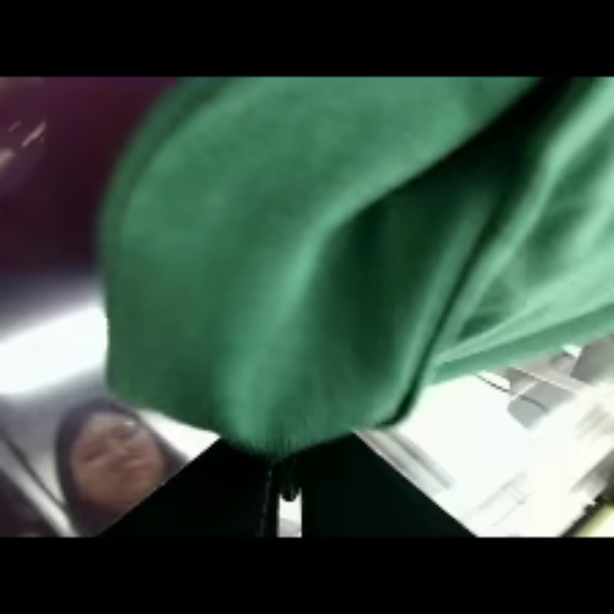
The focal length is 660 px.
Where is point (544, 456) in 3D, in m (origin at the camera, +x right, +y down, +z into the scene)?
(0.186, 0.100, 0.475)

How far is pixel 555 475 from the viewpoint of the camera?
53.4 centimetres

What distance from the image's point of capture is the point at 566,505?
0.639m

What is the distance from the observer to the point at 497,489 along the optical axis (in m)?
0.442

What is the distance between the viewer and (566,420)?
45.4 centimetres

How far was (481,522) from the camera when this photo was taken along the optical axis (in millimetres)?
465

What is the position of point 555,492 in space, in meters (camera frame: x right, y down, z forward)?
(0.233, 0.151, 0.570)

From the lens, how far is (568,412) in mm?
445

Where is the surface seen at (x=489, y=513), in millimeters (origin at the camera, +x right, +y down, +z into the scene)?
(144, 139, 466)

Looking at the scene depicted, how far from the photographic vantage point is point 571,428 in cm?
47.7

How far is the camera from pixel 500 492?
1.476 ft

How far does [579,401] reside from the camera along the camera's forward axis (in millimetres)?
447
